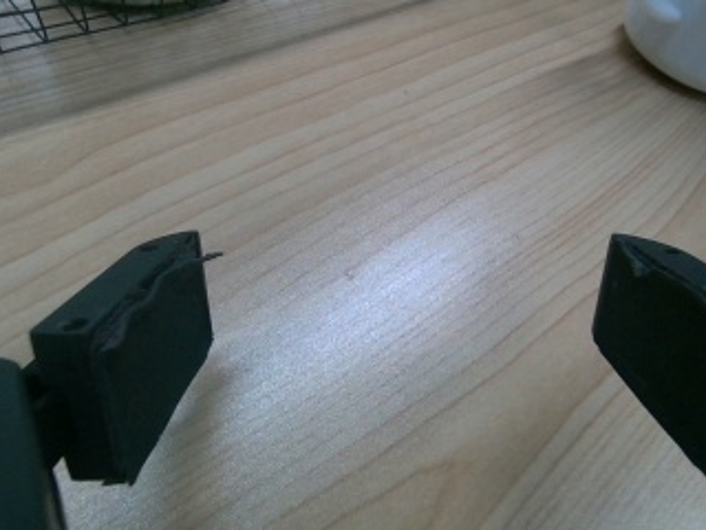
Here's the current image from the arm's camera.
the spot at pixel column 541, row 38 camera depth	215 mm.
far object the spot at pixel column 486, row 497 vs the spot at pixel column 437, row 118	The spot at pixel column 437, row 118.
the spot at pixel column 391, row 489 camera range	105 mm.
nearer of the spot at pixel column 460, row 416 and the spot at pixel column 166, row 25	The spot at pixel column 460, row 416.
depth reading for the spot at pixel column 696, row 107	204 mm.
